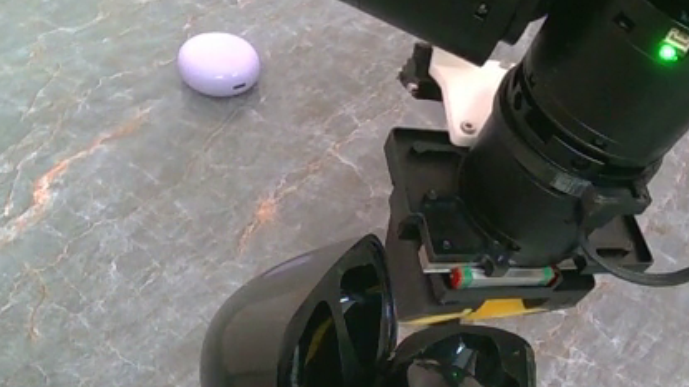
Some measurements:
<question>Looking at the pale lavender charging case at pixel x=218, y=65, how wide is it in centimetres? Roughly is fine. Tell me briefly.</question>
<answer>Close to 5cm.</answer>
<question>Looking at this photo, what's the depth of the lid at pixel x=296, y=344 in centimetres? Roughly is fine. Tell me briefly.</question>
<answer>It's 7cm away.</answer>
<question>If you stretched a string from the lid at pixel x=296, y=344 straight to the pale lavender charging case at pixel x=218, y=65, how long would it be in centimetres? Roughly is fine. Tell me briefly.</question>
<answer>That's roughly 37cm.</answer>
